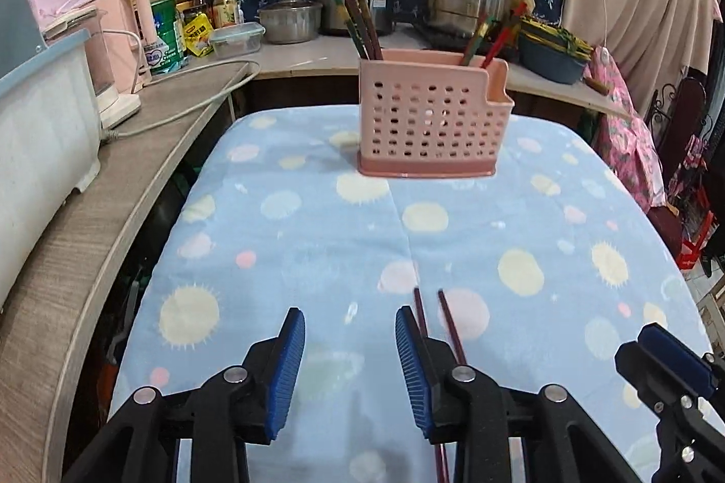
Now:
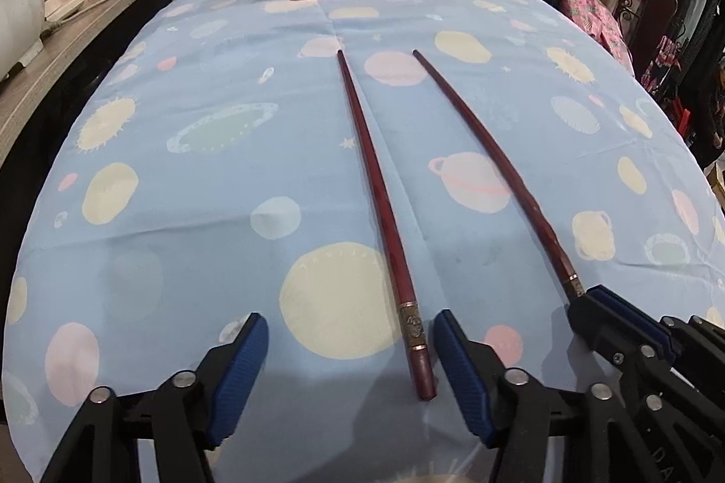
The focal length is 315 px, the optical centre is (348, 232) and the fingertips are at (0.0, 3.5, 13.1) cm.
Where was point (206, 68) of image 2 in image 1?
[288, 280]
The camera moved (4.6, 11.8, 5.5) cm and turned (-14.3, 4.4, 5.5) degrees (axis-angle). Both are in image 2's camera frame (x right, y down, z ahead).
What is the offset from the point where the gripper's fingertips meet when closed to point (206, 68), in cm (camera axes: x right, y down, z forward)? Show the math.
In image 1: (288, 280)
Lens distortion: too large to triangulate
Estimated depth ~ 21.7 cm
Right of the camera ~ -11.9 cm
Down from the camera ~ -13.6 cm
Offset = (right, down, depth) - fingertips = (-11.9, -13.6, 21.7) - (0.0, 3.5, 13.1) = (-11.9, -17.1, 8.6) cm
Would closing now pinch that exact spot? no
